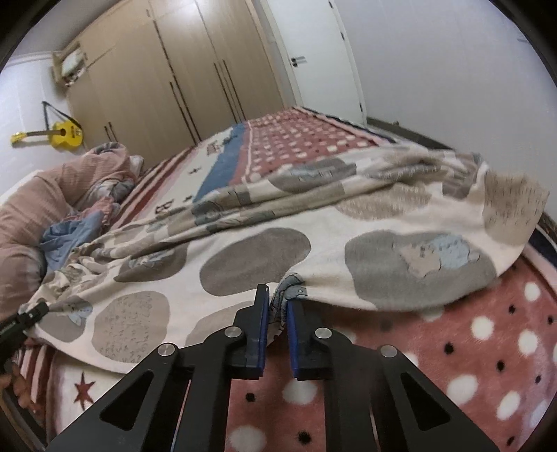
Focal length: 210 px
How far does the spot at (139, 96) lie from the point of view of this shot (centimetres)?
It's 138.7 centimetres away.
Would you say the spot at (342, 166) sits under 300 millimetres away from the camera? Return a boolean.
True
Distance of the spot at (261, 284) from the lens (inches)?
4.7 inches from the camera.
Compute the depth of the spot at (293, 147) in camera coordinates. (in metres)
Roughly 0.444 metres from the viewpoint.
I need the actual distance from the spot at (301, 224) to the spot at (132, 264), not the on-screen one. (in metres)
It comes to 0.213 metres.
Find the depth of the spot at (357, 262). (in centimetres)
13.3 centimetres from the camera.
